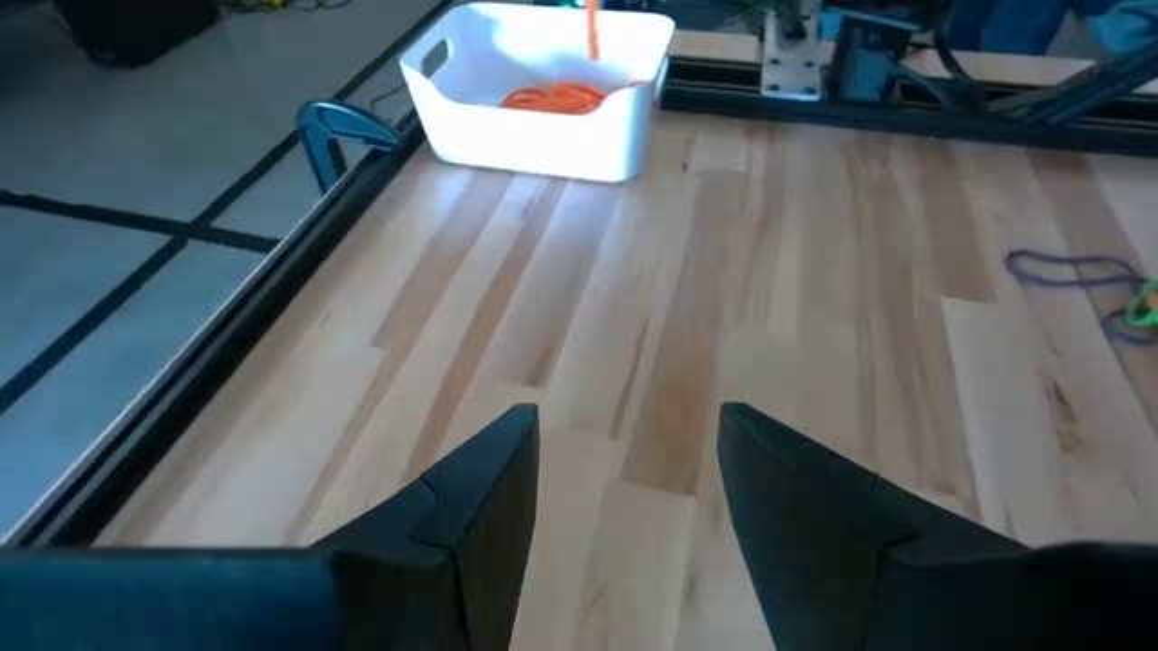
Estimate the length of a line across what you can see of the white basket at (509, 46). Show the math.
True span ≈ 19.1 cm
Edge pixels: (402, 72), (654, 100)
Span in pixels = √((654 − 402)² + (100 − 72)²) = 254 px
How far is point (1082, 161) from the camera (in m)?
0.462
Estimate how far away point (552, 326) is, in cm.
36.2
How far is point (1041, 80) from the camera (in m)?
0.535
